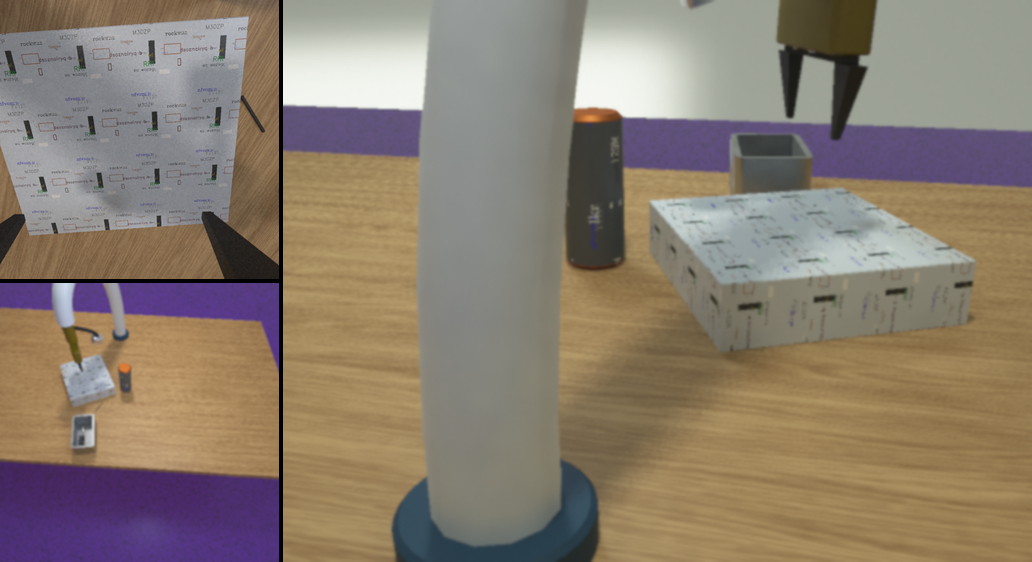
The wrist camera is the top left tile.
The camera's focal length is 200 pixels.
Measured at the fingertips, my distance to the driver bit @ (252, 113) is 190 mm.
